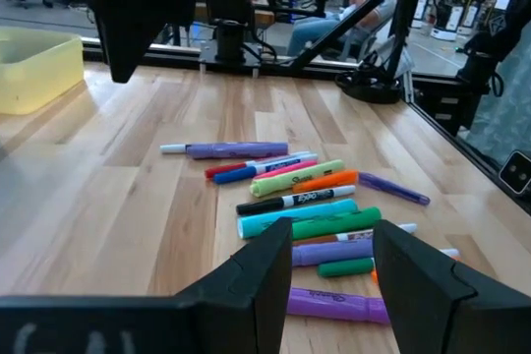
(1) From the wrist camera, does the orange marker @ <345, 177> show up left or right of the gripper?
Solution: right
(2) offset fingertips→the purple marker @ <311, 303>, gripper frame, all three axes
Solution: 0.9 centimetres left / 10.7 centimetres down / 8.9 centimetres forward
(3) How far is it, along the gripper's heading, from the fingertips to the orange marker @ <345, 177>?
Solution: 26.6 centimetres
